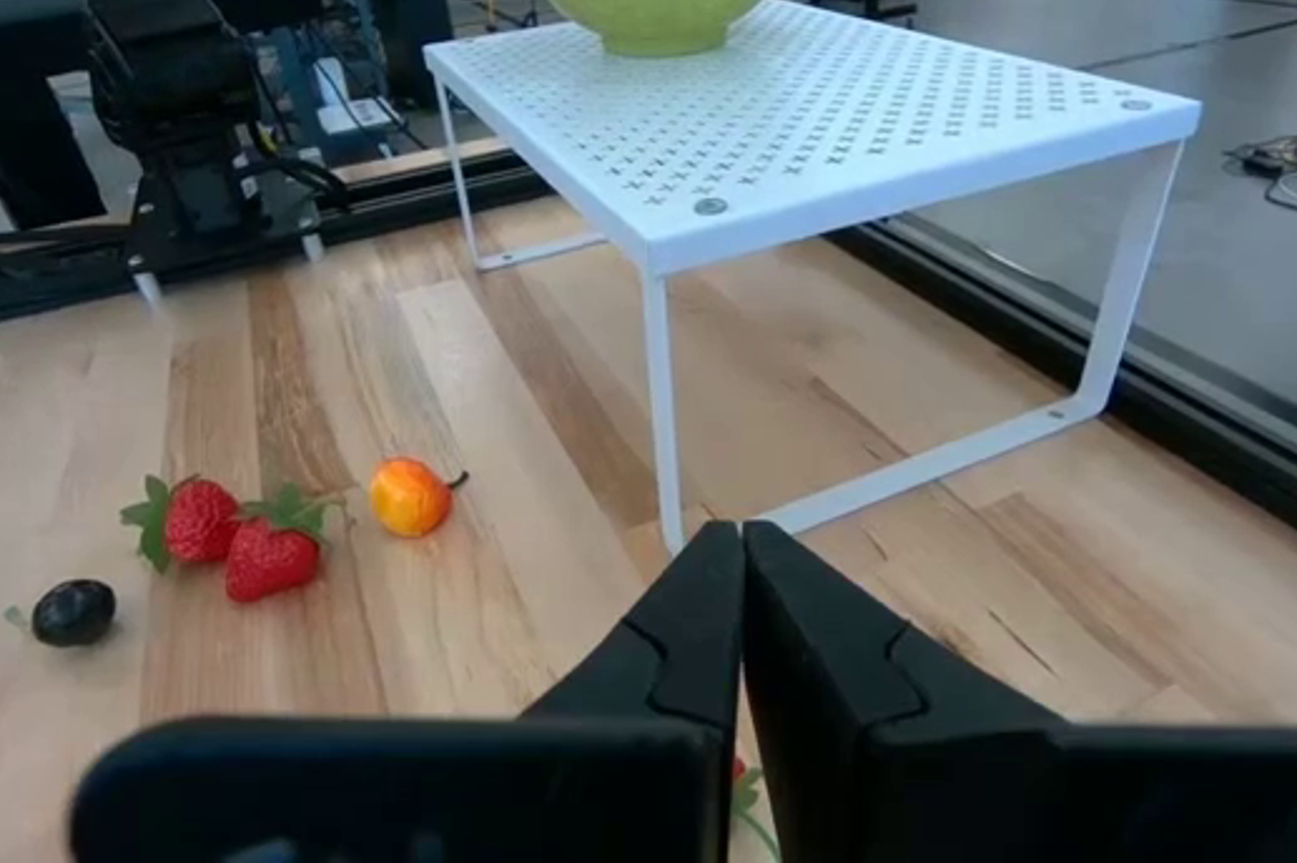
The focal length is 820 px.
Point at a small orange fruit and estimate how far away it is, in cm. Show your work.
Pixel: (407, 487)
Edge pixels: (373, 487), (447, 509)
Span in pixels = √((447 - 373)² + (509 - 487)²) = 77 px
Real span ≈ 3.1 cm
Depth = focal length × real span / span in pixels = 820 × 3.1 / 77 = 33.0 cm
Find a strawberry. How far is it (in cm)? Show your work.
Pixel: (274, 553)
Edge pixels: (266, 597), (288, 486)
Span in pixels = √((288 - 266)² + (597 - 486)²) = 113 px
Real span ≈ 4.4 cm
Depth = focal length × real span / span in pixels = 820 × 4.4 / 113 = 31.9 cm
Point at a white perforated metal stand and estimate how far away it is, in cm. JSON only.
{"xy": [758, 144], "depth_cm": 28.5}
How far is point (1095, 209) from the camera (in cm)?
264.6
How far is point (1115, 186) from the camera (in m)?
2.794
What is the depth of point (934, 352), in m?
0.423
